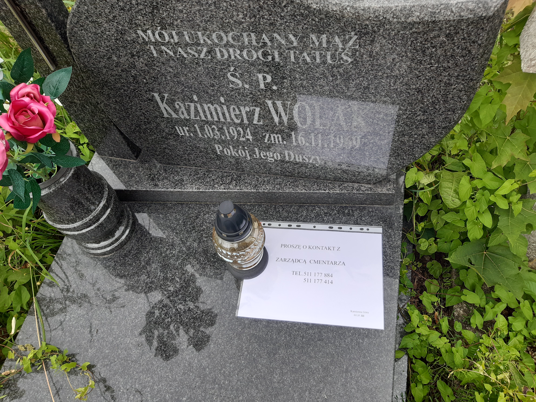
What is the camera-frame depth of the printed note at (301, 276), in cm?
87.8
